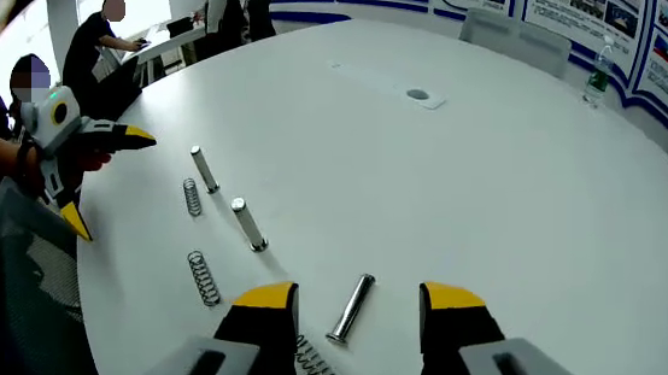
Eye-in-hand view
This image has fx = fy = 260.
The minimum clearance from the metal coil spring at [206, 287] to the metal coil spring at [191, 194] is 5 cm.
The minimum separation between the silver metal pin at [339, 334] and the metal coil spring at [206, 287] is 9 cm.
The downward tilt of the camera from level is 46 deg.
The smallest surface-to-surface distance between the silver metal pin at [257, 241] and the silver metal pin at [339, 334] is 9 cm.
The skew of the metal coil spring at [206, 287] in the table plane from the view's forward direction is 32 deg.
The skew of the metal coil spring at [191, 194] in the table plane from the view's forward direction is 28 deg.
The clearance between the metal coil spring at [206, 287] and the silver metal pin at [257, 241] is 4 cm.
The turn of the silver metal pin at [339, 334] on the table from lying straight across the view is 64 deg.
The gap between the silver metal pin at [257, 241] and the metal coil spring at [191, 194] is 8 cm.
